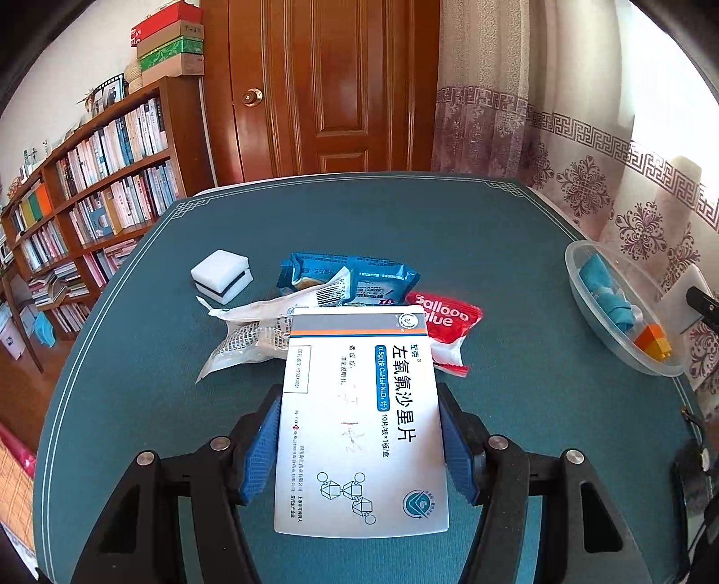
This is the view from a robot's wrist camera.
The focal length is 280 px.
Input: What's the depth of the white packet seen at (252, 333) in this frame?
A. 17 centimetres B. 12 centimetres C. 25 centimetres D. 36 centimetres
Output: A
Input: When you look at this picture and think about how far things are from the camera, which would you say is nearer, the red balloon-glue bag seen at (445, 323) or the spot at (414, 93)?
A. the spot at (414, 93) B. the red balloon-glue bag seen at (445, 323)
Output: B
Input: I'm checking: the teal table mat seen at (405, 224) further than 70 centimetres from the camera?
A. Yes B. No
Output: B
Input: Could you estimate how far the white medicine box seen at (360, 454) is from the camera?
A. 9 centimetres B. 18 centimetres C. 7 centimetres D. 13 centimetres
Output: A
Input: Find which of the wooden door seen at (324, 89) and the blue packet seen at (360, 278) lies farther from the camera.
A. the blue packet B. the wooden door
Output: B
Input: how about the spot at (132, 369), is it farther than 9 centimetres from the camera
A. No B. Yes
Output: B
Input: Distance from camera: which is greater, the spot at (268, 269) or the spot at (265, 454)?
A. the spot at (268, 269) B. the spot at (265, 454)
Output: A
